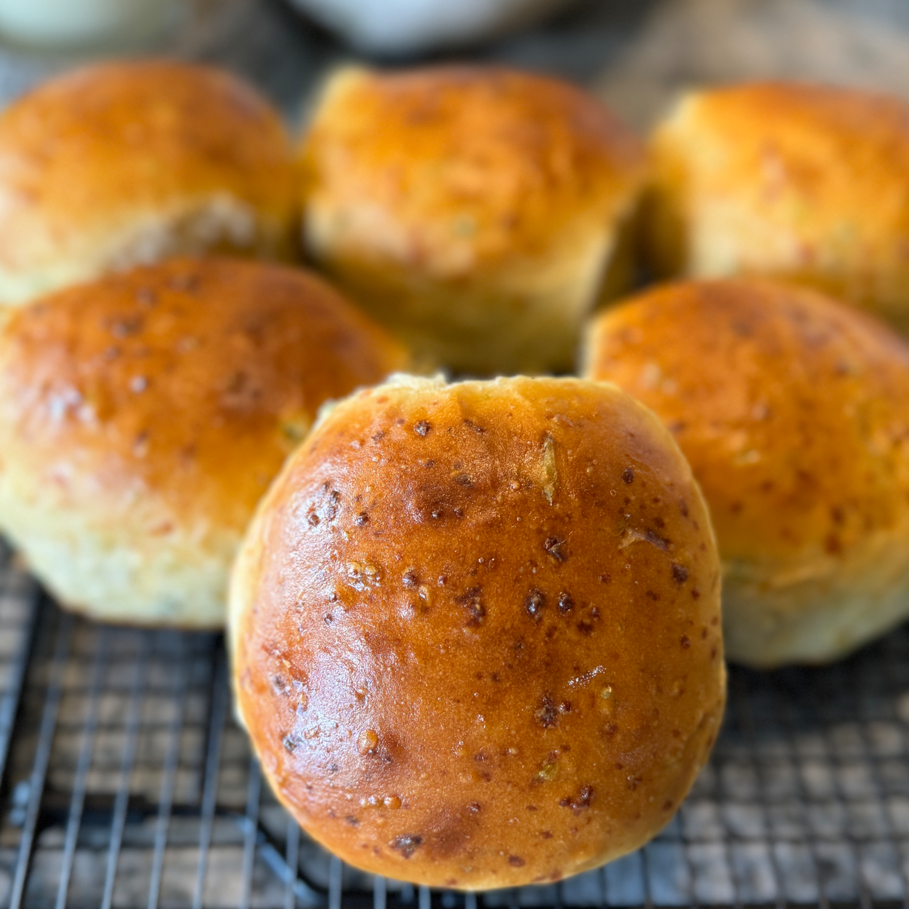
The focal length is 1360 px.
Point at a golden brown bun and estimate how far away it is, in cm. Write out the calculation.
Position in the image: (480, 631)
Opposite edges: (444, 885), (520, 380)
Apparent span = sqrt((520 - 444)**2 + (885 - 380)**2) = 511 px
Physical span ~ 8.6 cm
Depth = focal length * physical span / apparent span = 1360 * 8.6 / 511 = 22.9 cm
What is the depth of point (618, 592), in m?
0.23
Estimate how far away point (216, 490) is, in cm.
27.9
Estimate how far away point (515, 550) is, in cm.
22.6
